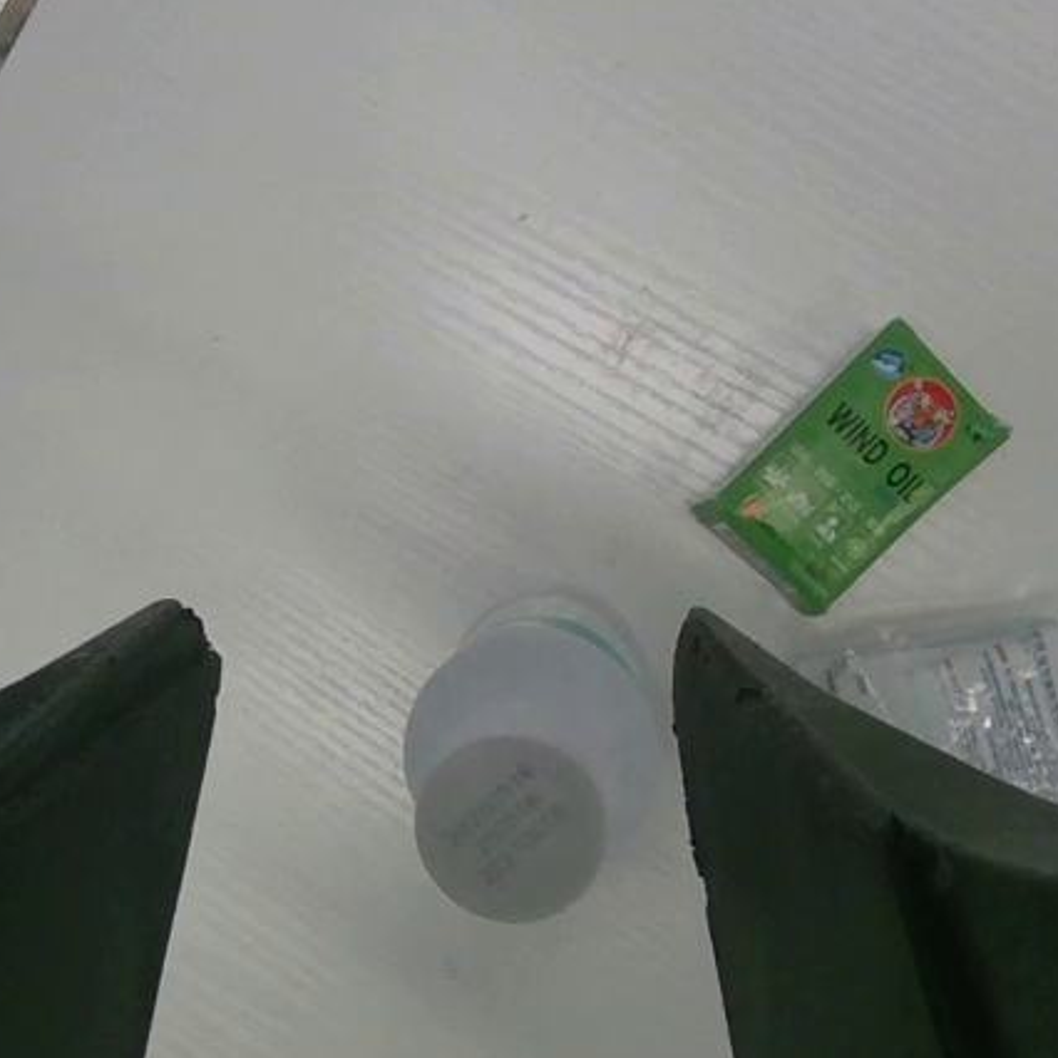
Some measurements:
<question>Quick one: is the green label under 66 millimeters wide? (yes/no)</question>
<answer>Yes.</answer>
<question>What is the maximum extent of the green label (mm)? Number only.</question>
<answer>56</answer>
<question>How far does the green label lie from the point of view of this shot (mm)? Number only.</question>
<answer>225</answer>
